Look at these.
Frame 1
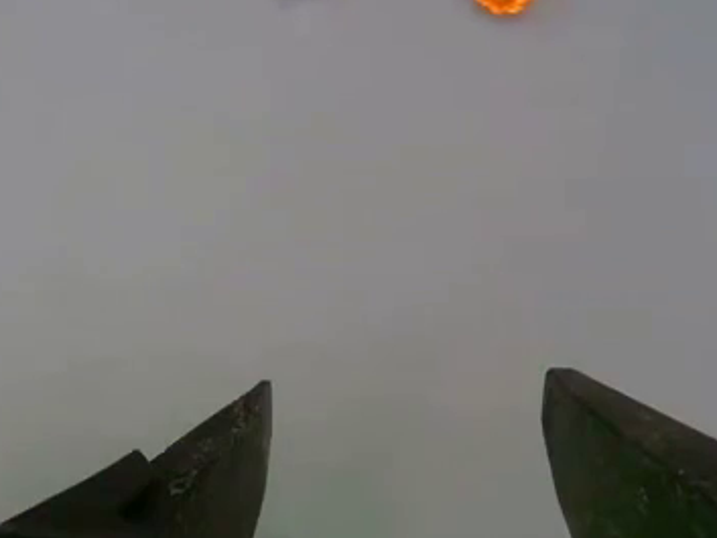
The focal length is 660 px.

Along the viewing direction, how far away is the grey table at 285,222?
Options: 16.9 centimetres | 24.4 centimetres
24.4 centimetres

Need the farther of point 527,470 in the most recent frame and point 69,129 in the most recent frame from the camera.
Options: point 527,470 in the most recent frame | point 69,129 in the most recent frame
point 69,129 in the most recent frame

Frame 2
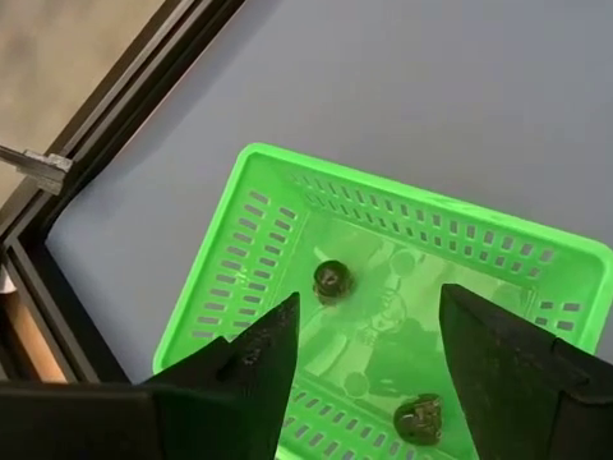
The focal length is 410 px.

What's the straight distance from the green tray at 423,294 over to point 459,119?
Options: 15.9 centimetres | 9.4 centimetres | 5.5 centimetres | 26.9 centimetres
9.4 centimetres

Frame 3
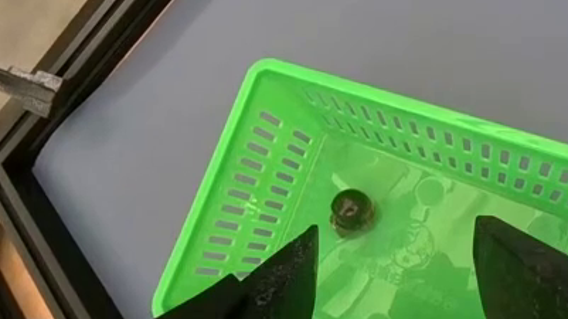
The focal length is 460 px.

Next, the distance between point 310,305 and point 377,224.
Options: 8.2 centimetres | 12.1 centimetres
12.1 centimetres

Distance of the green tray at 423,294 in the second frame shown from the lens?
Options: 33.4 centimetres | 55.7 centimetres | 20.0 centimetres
20.0 centimetres

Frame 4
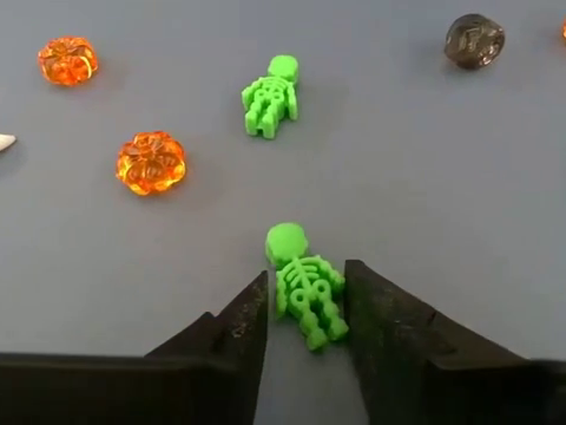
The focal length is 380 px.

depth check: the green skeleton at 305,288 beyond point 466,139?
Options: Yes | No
No

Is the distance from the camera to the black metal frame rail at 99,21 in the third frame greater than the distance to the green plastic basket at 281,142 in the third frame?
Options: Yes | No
Yes

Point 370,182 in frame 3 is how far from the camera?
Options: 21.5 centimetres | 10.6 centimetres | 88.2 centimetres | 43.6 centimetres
21.5 centimetres

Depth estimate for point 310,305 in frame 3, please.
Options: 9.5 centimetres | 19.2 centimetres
9.5 centimetres

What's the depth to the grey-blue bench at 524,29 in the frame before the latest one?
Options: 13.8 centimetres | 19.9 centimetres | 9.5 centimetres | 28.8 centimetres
19.9 centimetres

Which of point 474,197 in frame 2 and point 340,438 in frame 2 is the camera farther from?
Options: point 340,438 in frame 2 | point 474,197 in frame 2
point 474,197 in frame 2

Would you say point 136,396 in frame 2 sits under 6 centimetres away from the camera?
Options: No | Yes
Yes

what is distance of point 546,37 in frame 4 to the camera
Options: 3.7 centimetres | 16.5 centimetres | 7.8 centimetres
16.5 centimetres

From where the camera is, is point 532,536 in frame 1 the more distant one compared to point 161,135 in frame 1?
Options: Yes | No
No

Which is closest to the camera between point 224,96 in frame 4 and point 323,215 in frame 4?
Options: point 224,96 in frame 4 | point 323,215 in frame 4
point 323,215 in frame 4

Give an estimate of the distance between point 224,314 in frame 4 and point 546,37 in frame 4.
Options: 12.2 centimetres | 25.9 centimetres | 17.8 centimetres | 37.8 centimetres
17.8 centimetres

